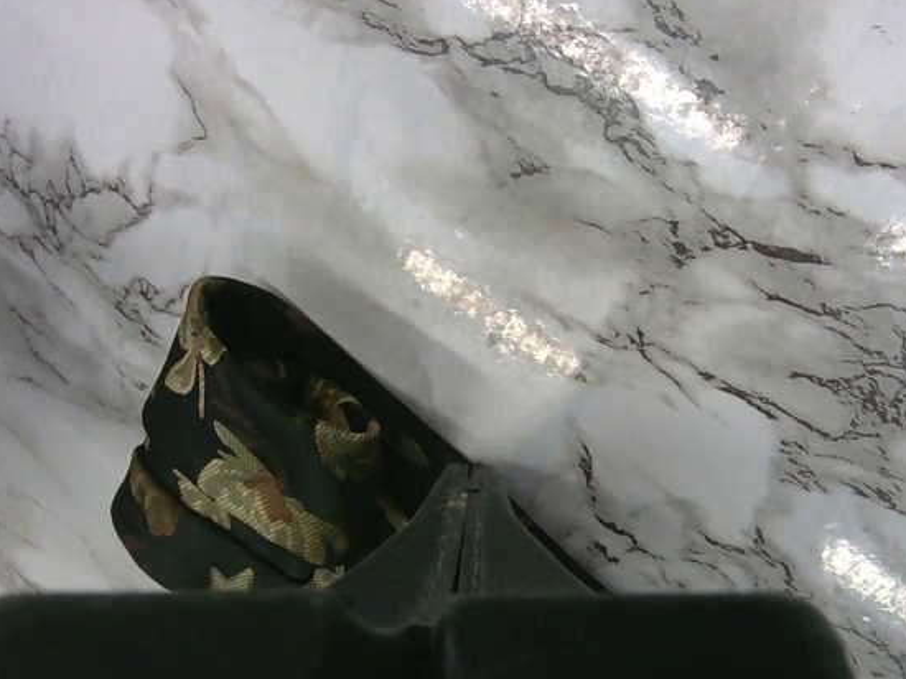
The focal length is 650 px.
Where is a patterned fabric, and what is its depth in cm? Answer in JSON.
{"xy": [275, 468], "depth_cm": 13.3}
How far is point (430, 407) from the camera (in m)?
0.154
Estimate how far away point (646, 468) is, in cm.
13.9
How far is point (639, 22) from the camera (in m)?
0.117
